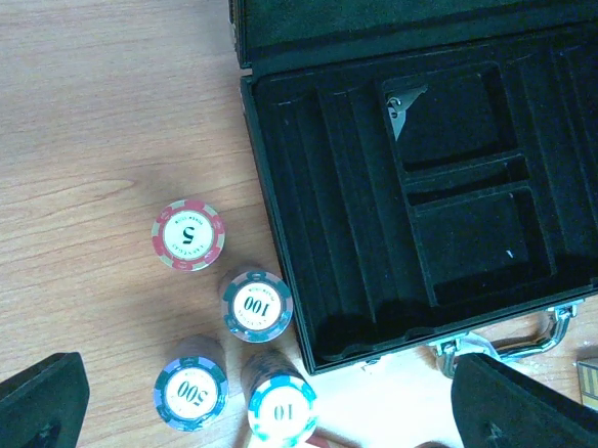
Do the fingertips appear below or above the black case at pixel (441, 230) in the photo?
In the photo, the fingertips are below the black case at pixel (441, 230).
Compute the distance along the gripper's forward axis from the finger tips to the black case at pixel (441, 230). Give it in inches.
Looks like 8.1 in.
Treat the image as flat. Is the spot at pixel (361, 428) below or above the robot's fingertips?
In the image, the spot at pixel (361, 428) is below the robot's fingertips.
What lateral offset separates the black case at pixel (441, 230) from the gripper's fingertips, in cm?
About 13.1 cm to the right, I think.
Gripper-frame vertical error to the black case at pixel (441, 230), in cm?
The gripper should go 5.4 cm down.
